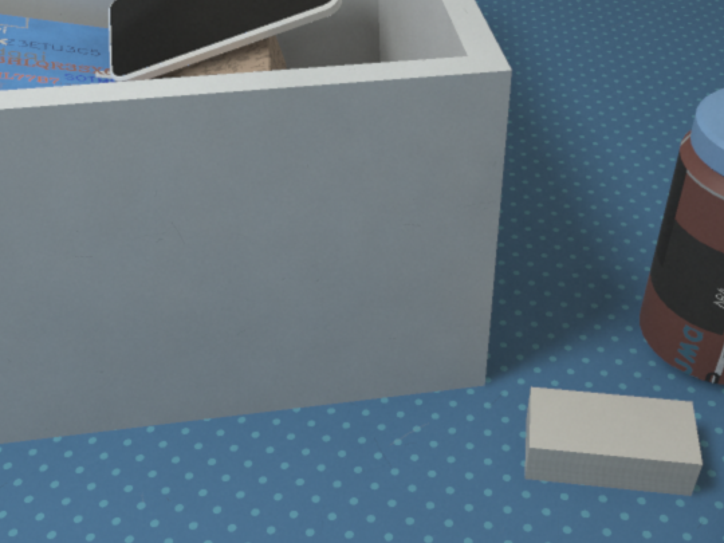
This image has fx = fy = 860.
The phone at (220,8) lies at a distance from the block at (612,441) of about 32.7 cm.
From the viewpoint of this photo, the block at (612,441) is 36.3 cm away.
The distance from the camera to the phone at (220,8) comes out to 50.4 cm.
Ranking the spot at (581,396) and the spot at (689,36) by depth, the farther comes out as the spot at (689,36).
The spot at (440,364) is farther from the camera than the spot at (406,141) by 8.2 cm.
